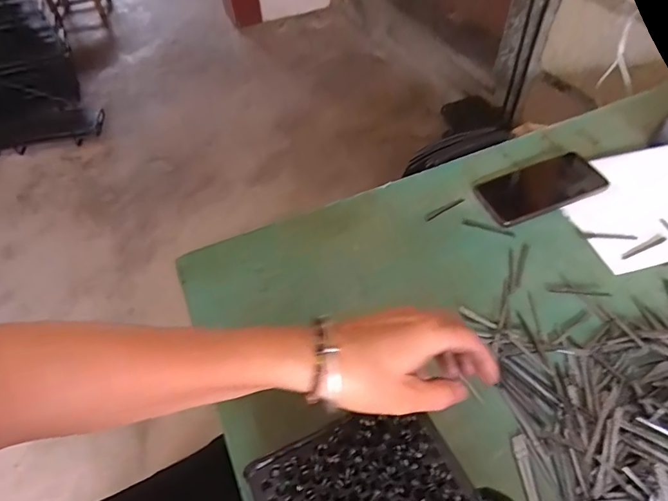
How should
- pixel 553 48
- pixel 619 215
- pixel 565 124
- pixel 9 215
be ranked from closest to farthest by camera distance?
1. pixel 619 215
2. pixel 565 124
3. pixel 553 48
4. pixel 9 215

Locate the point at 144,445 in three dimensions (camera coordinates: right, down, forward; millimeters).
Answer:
(-466, 480, 1064)

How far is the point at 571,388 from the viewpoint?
41.4 cm

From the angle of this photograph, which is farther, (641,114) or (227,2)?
(227,2)

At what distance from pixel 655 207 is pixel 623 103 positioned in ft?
0.796

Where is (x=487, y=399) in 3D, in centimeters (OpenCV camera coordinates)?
(14.6, 14.2, 41.3)

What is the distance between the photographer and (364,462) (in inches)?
12.28

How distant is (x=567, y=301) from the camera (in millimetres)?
482

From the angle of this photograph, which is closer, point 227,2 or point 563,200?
point 563,200

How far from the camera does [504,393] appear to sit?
16.37 inches

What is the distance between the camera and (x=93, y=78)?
207.6 centimetres

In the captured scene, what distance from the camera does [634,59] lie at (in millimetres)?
962

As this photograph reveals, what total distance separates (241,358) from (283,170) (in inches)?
54.76

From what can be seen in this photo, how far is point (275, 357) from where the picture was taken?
0.258 meters

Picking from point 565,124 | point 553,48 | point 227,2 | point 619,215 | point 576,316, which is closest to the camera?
point 576,316

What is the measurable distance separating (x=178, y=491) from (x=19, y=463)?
742 mm

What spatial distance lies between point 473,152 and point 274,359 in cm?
49.4

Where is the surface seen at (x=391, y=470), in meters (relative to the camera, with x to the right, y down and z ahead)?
(0.040, 0.155, 0.305)

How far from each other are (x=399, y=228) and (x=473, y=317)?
0.146 m

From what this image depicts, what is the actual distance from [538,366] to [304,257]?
27.6 cm

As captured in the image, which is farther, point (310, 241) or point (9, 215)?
point (9, 215)

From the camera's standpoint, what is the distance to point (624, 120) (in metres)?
0.680

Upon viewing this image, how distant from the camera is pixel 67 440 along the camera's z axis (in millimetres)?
1013
